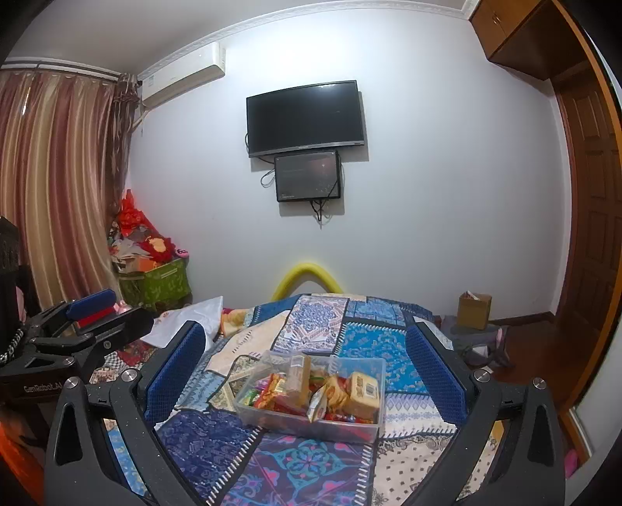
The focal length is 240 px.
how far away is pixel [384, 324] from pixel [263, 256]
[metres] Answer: 1.13
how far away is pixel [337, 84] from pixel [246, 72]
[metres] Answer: 0.70
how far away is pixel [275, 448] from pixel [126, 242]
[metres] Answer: 1.96
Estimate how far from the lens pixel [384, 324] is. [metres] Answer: 0.66
